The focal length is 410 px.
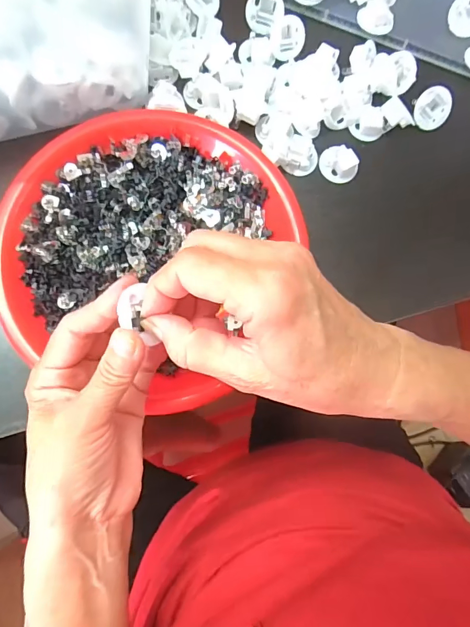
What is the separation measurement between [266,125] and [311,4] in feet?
0.434

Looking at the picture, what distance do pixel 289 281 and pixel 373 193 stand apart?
0.384m

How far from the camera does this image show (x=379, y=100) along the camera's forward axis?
0.364m

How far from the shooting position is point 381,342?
0.201 metres

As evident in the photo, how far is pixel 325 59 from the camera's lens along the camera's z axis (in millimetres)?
356

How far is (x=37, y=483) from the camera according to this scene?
208mm

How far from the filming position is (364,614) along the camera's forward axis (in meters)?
0.212

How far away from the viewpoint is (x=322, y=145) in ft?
1.180

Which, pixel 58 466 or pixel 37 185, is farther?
pixel 37 185

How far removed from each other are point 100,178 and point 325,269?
1.083 feet

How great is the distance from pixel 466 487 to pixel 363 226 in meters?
0.451

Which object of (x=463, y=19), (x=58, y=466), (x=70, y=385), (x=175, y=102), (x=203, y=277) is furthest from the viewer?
(x=463, y=19)

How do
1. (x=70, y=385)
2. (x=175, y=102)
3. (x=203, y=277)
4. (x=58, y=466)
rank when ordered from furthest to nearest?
(x=175, y=102) → (x=70, y=385) → (x=58, y=466) → (x=203, y=277)

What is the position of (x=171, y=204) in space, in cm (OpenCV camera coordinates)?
(-5.1, -8.7, 32.9)

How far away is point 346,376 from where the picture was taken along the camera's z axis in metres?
0.187

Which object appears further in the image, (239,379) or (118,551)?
(118,551)

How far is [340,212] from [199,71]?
0.834 ft

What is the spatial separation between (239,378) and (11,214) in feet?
0.764

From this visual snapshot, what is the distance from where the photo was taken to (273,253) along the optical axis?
0.597 ft

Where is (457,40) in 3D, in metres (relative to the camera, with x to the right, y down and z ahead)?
(0.204, -0.251, 0.375)

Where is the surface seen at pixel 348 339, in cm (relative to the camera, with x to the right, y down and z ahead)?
(5.3, 1.2, 18.9)

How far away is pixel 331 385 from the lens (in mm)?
186

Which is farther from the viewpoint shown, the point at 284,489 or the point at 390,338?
the point at 284,489
